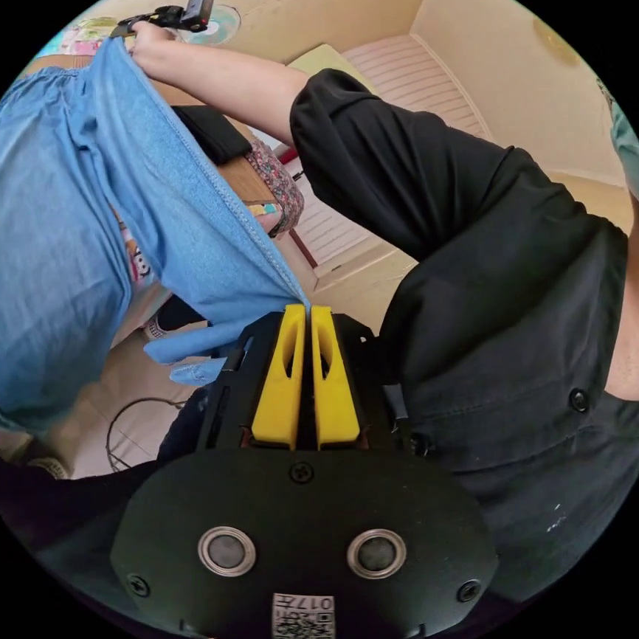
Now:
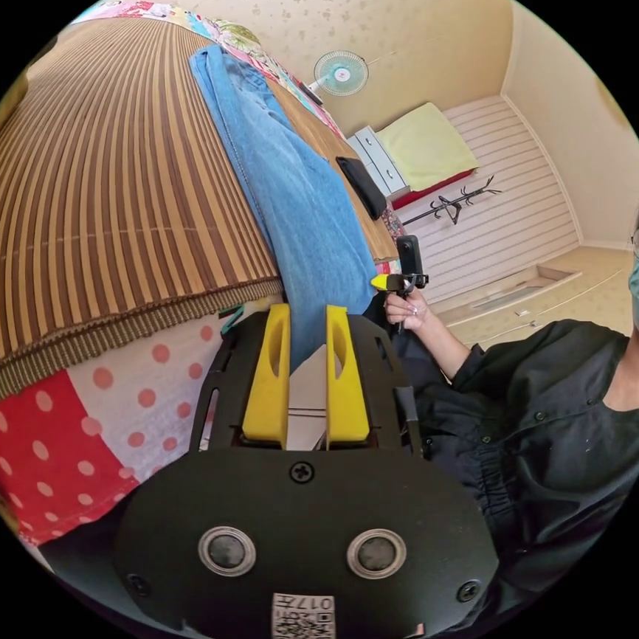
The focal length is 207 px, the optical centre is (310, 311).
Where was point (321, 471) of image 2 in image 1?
on the gripper
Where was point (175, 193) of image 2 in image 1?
out of view
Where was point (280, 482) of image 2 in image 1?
on the gripper
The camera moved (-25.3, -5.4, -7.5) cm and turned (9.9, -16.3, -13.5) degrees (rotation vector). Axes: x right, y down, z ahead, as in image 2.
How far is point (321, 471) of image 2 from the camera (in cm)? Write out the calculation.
In image 1: it moves with the camera, so can't triangulate
Estimated depth ≈ 4.6 cm
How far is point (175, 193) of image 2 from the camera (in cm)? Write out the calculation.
In image 1: out of view, so can't triangulate
Estimated depth ≈ 10.9 cm
